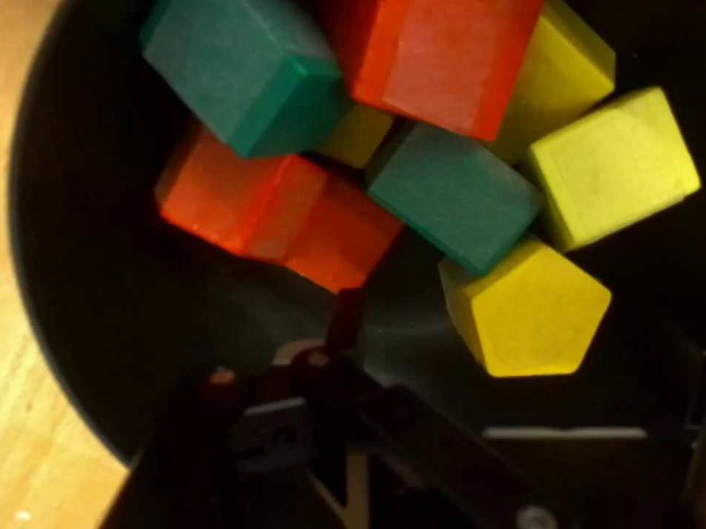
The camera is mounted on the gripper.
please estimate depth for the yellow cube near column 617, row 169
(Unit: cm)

About 12.4 centimetres.

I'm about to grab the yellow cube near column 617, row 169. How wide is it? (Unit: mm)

About 33 millimetres.

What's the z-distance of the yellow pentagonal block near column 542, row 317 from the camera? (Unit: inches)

About 5.4 inches.

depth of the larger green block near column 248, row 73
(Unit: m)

About 0.112 metres.

